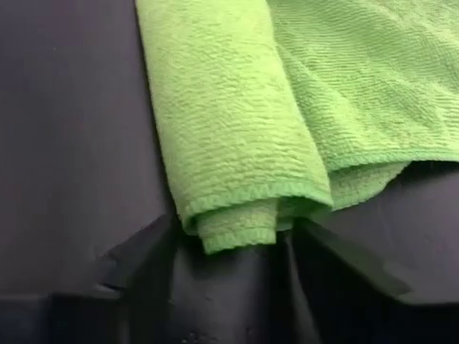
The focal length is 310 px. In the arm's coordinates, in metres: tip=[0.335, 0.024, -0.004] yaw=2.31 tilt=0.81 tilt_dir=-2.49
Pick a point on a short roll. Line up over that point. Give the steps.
Short roll: pixel (225, 143)
Where the gripper would land: (237, 226)
Offset right in the image ≈ -0.007 m
Offset up in the image ≈ 0.020 m
Image right, in the arm's axes = (cos(yaw), sin(yaw)) = (cos(2.31), sin(2.31)) = (-0.674, 0.739)
Image up, in the arm's axes = (-sin(yaw), cos(yaw)) = (-0.739, -0.674)
Move = offset right × image right + offset up × image up = -0.007 × (-0.674, 0.739) + 0.020 × (-0.739, -0.674) = (-0.010, -0.019) m
Target = tip + move = (0.335, 0.024) + (-0.010, -0.019) = (0.325, 0.005) m
Distance to move = √((-0.010)² + (-0.019)²) = 0.021 m
Lined up to begin with (within 0.02 m)? 0.021 ≥ 0.02, so no
